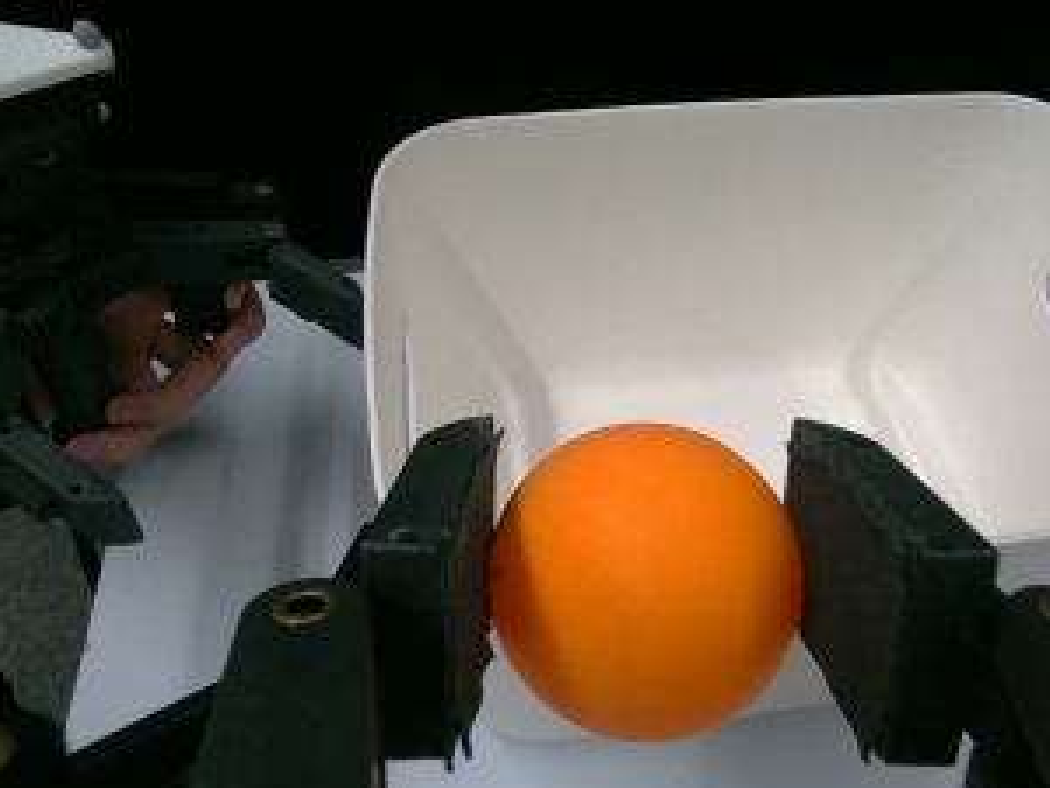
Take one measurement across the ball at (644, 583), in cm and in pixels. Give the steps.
True size ≈ 3.7 cm
Edge pixels: (495, 583), (803, 583)
Size in pixels = 803 - 495 = 308 px
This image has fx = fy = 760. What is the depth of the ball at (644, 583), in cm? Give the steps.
Depth = focal length · true size / size in pixels = 760 · 3.7 / 308 = 9.1 cm
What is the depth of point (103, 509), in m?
0.192
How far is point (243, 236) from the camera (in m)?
0.257
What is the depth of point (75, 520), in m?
0.195
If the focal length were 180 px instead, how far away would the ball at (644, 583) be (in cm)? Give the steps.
Depth = focal length · true size / size in pixels = 180 · 3.7 / 308 = 2.2 cm
